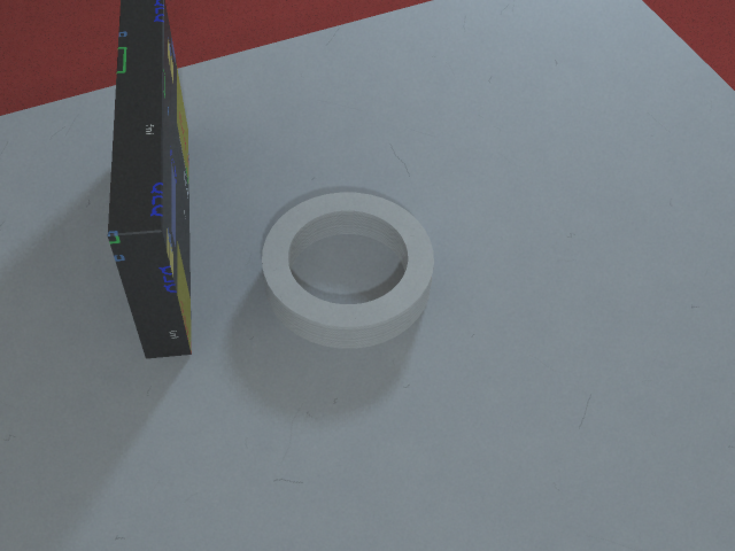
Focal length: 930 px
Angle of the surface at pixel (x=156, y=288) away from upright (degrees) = 0°
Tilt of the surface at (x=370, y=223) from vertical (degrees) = 0°
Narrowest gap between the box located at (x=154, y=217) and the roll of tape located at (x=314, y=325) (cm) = 5 centimetres
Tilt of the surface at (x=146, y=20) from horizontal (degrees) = 0°
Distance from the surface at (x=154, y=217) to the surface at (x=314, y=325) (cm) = 13 centimetres
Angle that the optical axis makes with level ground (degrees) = 53°
